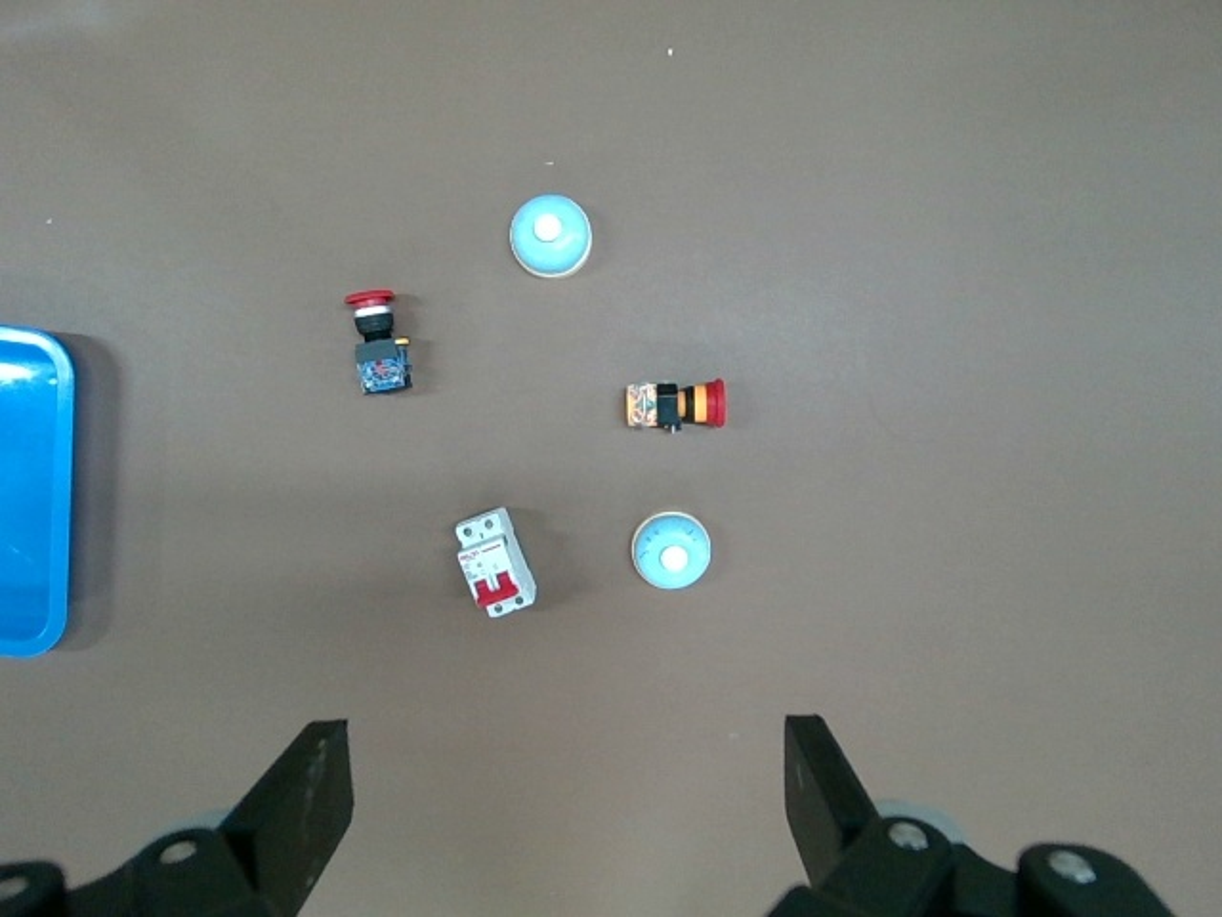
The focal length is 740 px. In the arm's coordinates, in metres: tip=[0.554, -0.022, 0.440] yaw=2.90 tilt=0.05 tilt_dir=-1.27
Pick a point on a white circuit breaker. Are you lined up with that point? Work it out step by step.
White circuit breaker: at (499, 577)
Spot straight below the gripper: (612, 495)
Offset right in the picture ~ -0.082 m
Offset up in the picture ~ -0.053 m
Picture right, in the arm's axes = (cos(yaw), sin(yaw)) = (cos(2.90), sin(2.90)) = (-0.971, 0.239)
Picture up, in the arm's axes = (-sin(yaw), cos(yaw)) = (-0.239, -0.971)
Move = offset right * picture right + offset up * picture up = -0.082 * (-0.971, 0.239) + (-0.053) * (-0.239, -0.971) = (0.092, 0.032) m
Goal = tip + move = (0.554, -0.022) + (0.092, 0.032) = (0.646, 0.010) m
Distance to move = sqrt(0.092**2 + 0.032**2) = 0.097 m
Lined up (within 0.02 m)? 0.097 >= 0.02, so no
